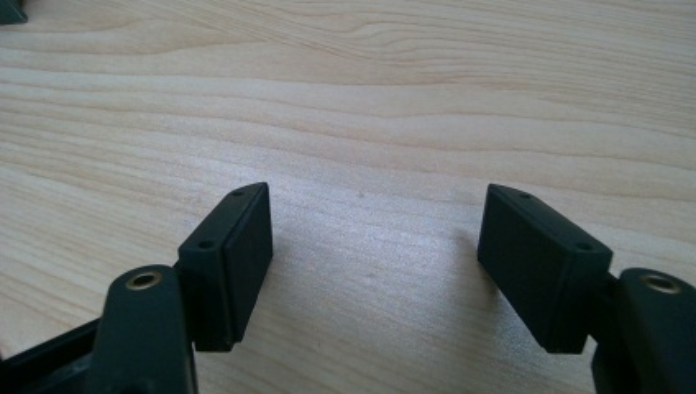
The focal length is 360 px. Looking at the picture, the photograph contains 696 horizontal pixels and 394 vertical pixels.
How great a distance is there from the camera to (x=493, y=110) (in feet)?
0.435

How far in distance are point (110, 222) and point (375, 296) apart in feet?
0.275

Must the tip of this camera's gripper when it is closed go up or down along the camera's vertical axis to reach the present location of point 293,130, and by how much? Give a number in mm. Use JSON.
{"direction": "up", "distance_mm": 30}

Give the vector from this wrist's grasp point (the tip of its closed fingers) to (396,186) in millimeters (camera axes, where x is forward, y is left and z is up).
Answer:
(4, -7, 10)

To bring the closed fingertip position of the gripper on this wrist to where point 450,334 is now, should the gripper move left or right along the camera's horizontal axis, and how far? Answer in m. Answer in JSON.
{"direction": "right", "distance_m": 0.018}

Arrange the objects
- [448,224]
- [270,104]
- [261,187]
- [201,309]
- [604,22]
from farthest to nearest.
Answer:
[604,22] → [270,104] → [448,224] → [261,187] → [201,309]

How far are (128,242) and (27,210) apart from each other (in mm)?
37

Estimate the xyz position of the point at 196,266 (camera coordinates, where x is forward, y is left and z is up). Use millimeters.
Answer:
(63, 27, -12)

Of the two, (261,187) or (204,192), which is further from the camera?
(204,192)

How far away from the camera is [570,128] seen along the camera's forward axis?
129 mm

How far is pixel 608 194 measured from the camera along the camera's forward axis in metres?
0.116

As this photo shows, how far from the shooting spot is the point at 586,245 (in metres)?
0.064

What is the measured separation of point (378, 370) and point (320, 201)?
2.02 inches

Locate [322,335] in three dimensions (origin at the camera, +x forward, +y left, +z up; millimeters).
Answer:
(94, 7, -37)

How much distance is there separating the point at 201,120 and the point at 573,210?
130mm

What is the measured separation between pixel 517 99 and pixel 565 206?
0.046 m

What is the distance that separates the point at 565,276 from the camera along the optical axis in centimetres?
6.4

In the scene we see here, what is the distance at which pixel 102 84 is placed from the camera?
0.138m

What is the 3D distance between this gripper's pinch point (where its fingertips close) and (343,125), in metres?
0.037

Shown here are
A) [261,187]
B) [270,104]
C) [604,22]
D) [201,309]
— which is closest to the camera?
[201,309]

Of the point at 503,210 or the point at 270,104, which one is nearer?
the point at 503,210

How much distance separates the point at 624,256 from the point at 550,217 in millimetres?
53

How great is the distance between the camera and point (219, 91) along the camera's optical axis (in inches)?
5.37

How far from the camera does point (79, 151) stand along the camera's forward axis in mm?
123

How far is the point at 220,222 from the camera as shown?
0.237 ft

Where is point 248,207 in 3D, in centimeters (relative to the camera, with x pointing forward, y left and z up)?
(7.9, 2.2, -0.2)

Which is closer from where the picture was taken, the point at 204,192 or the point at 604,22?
the point at 204,192
